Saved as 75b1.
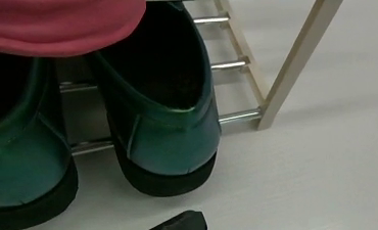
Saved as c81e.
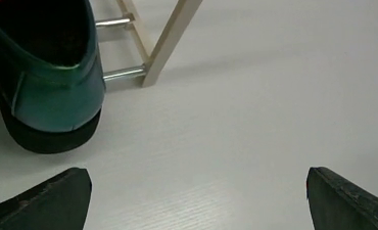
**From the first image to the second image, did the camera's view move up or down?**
down

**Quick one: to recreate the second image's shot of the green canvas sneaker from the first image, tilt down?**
yes

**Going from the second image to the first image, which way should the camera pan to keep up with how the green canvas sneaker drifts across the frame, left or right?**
right

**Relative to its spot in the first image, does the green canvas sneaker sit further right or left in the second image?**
left

